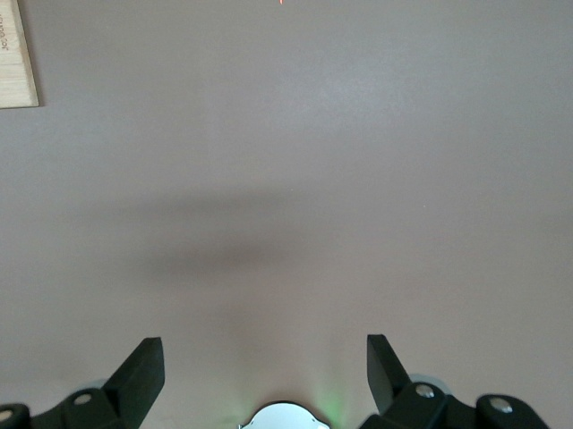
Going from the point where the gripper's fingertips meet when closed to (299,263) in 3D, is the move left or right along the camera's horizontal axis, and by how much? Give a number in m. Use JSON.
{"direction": "right", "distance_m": 0.030}

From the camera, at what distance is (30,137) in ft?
1.942

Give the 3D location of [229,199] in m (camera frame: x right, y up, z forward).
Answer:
(-0.104, 0.028, 0.610)

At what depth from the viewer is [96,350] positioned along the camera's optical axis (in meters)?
0.682

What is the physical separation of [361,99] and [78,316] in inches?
26.06

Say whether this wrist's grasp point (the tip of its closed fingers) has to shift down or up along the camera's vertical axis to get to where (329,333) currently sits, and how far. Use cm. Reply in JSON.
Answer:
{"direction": "down", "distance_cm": 16.7}

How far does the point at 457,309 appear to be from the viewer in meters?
0.647

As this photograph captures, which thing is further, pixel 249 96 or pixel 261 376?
pixel 261 376

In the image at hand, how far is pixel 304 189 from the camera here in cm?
60.4

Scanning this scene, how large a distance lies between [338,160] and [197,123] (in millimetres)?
247

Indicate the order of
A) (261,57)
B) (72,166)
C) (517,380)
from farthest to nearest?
(517,380)
(72,166)
(261,57)

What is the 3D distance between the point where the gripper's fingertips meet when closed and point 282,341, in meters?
0.540

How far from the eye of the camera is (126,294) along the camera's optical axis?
25.76 inches

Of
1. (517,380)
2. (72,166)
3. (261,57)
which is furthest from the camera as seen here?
(517,380)

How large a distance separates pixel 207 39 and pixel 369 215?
0.398 m

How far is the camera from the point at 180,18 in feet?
1.791

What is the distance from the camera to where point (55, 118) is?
1.917ft

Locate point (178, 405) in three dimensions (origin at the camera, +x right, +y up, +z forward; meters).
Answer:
(-0.227, -0.391, 0.708)

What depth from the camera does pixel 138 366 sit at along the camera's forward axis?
12.6 cm

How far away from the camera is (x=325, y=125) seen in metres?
0.579

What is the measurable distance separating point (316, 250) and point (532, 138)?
0.411m

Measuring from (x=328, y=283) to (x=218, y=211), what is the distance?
0.790 ft

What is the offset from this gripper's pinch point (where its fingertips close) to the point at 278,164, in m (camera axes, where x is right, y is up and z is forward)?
(-0.006, 0.149, 0.431)

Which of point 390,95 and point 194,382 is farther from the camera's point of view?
point 194,382

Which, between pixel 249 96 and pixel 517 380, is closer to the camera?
pixel 249 96

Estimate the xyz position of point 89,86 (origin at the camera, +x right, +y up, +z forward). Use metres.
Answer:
(-0.331, 0.216, 0.572)

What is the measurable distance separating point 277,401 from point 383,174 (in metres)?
0.498
